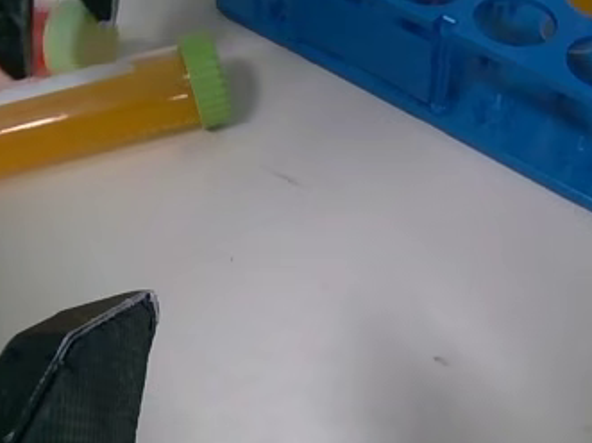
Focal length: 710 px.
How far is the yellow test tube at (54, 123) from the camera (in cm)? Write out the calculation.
True span ≈ 2.8 cm
Edges: (43, 79), (64, 160)
Apparent span = √((64 − 43)² + (160 − 79)²) = 84 px
Distance = focal length × true span ÷ apparent span = 710 × 2.8 ÷ 84 = 23.7 cm
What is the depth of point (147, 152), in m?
0.26
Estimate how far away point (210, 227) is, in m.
0.24
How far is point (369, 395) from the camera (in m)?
0.20
